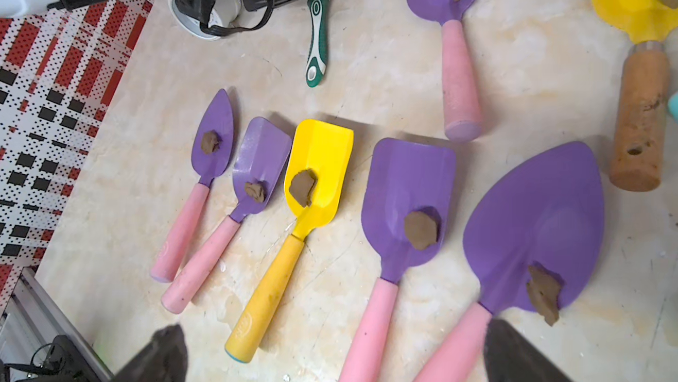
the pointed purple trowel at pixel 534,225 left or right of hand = right
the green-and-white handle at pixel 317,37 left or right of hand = left
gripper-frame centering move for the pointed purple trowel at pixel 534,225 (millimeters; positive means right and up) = [130, -51]
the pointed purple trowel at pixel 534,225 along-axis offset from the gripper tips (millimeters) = 120
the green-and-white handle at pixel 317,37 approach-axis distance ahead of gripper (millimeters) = 328
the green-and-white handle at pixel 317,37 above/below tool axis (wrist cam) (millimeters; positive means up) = 26
